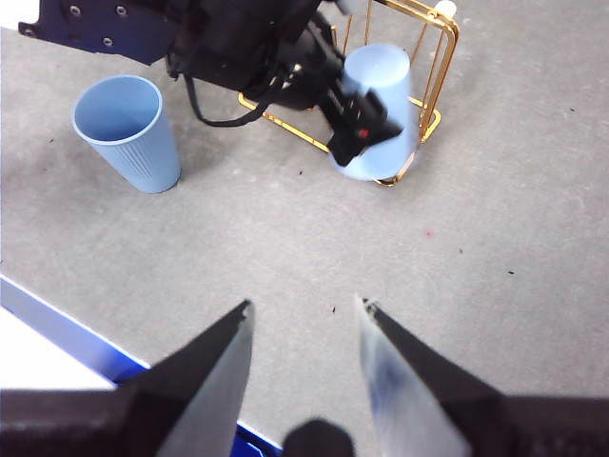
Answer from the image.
(1) What distance is there between the held cup at (397,102) and the surface at (170,425)? Tell me briefly.
Solution: Straight line: 32.4 centimeters.
(2) distance camera the held cup at (397,102)
Tell me briefly.
Solution: Its depth is about 35.0 centimeters.
(3) Is the surface at (67,134) more distant from the camera than 100 centimeters?
Solution: No.
(4) How much distance separates the camera from the surface at (186,35)? Tell me briefly.
Solution: Estimated at 28.1 centimeters.
